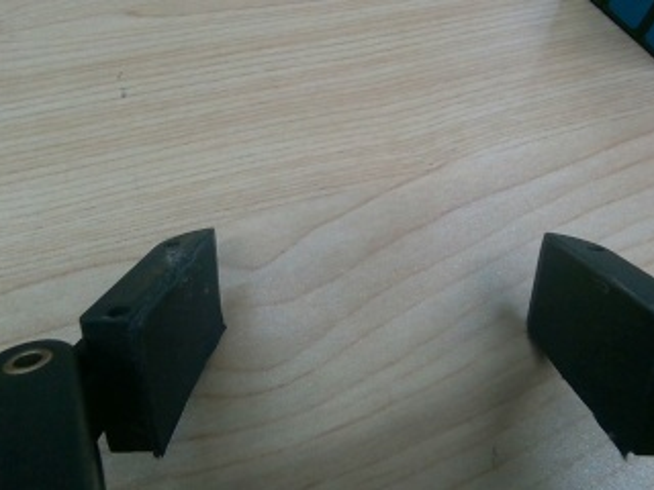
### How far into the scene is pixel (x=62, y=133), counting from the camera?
131 mm

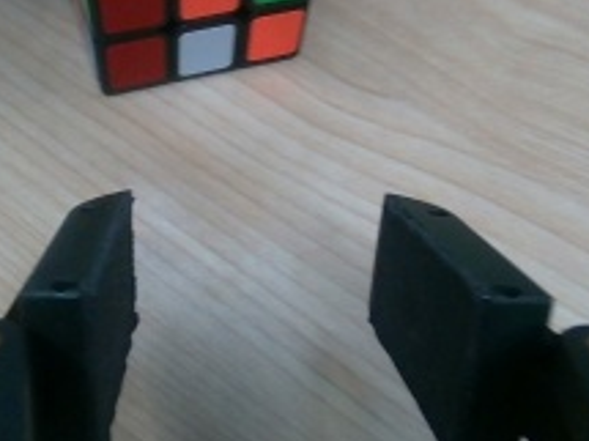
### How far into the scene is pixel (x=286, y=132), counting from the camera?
153 mm

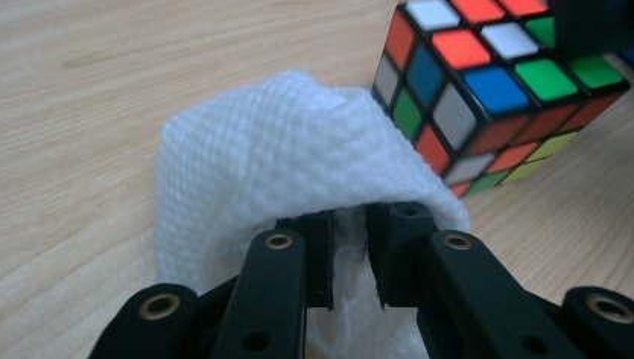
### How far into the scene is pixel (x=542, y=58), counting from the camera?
103 mm

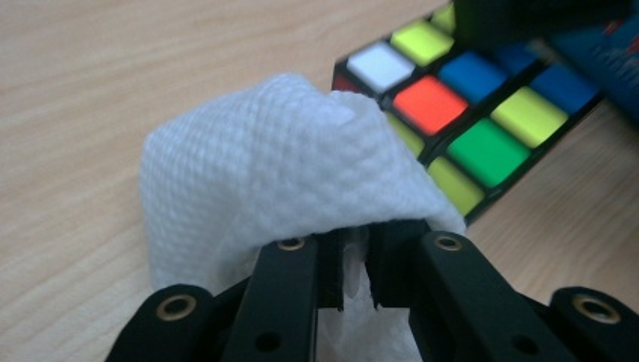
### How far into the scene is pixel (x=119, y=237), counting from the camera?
119 mm

